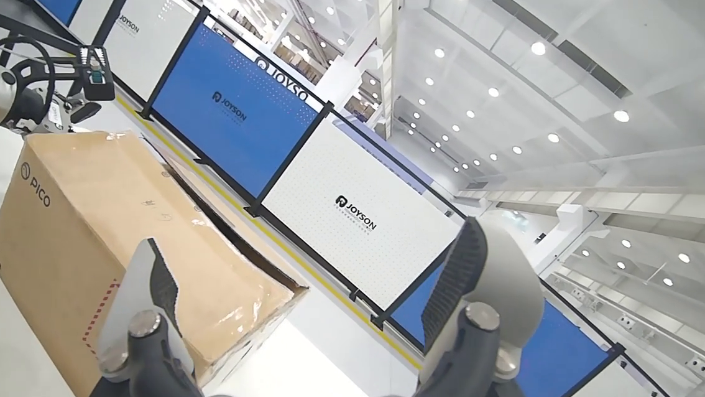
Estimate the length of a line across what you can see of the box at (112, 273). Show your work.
Actual size ≈ 21.5 cm
Endpoints: (44, 348), (186, 193)
Size in pixels = √((186 − 44)² + (348 − 193)²) = 210 px
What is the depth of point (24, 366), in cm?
28.4
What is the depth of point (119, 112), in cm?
235.4
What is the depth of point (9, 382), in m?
0.264
